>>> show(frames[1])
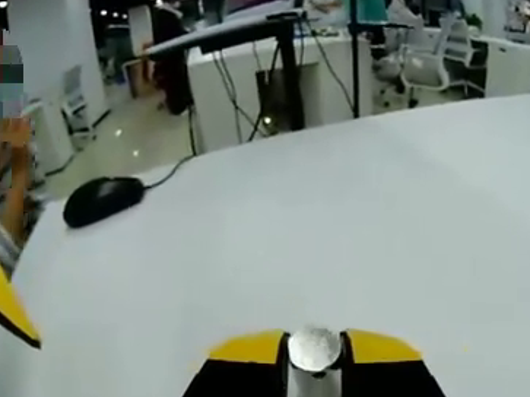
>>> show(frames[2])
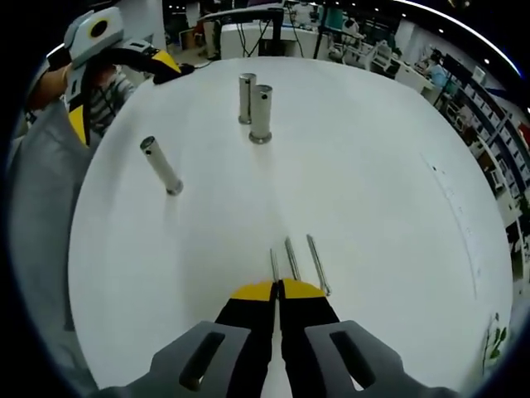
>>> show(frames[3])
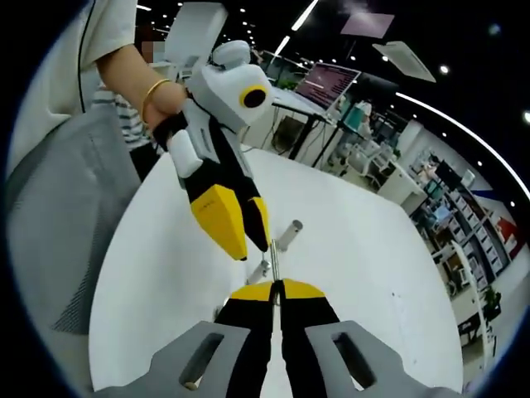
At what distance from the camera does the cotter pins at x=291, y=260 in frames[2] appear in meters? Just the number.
0.133

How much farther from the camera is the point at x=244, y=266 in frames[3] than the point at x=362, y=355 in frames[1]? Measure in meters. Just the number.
0.170

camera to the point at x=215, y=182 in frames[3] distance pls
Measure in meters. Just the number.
0.106

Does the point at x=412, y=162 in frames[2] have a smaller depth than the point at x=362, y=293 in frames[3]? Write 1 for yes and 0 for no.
1

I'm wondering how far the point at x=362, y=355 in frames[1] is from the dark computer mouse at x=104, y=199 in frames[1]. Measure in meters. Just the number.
0.329

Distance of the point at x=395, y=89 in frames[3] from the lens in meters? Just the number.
1.158

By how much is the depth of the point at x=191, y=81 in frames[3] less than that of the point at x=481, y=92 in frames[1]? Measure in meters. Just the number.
2.650

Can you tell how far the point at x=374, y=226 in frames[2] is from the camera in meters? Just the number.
0.153

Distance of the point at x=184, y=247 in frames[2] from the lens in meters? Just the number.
0.129

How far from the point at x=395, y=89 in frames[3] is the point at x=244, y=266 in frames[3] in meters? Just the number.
1.980

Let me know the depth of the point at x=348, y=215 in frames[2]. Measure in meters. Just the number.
0.156

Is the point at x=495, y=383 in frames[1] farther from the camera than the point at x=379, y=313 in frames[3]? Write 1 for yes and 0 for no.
0

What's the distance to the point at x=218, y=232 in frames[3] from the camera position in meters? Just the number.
0.107

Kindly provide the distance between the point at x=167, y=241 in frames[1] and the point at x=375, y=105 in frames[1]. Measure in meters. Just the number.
2.205

